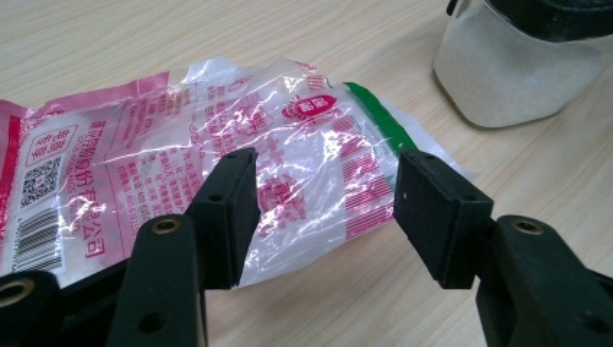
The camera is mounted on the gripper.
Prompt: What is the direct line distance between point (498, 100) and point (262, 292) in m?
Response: 0.167 meters

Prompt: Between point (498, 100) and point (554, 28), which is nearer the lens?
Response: point (554, 28)

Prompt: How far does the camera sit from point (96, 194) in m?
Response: 0.143 meters

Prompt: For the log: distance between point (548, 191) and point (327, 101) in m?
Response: 0.136 meters

